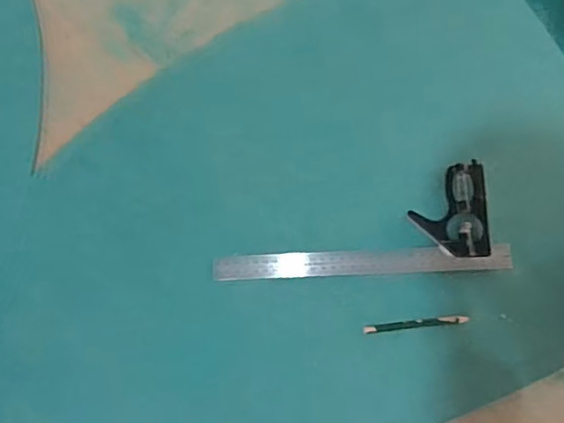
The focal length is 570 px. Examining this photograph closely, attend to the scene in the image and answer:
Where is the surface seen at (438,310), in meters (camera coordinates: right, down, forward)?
(0.157, 0.099, 0.558)

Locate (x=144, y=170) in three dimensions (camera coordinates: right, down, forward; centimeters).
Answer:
(-14.7, -4.3, 62.9)

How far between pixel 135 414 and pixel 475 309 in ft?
1.174

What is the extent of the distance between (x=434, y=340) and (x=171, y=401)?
27.2 centimetres

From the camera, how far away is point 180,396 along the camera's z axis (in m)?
0.570

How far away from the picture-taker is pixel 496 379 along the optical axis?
0.540 m

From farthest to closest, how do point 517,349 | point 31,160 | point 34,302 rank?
point 31,160
point 34,302
point 517,349

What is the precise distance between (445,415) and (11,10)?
672mm

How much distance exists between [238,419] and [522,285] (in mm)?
315

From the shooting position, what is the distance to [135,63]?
689 mm

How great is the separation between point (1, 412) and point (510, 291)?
523mm

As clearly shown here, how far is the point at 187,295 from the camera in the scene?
23.31 inches

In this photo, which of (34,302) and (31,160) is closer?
(34,302)

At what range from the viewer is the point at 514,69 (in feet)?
2.081

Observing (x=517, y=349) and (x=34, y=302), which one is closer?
(x=517, y=349)

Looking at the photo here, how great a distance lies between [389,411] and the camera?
0.545 metres

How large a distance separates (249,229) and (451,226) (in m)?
0.209

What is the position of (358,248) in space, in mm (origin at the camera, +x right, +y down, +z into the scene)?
(80, 39, 587)

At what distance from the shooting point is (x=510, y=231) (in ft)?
1.874

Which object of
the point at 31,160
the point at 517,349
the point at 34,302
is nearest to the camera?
the point at 517,349

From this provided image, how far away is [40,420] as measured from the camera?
57.2 cm

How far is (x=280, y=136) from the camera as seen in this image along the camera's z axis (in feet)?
2.022
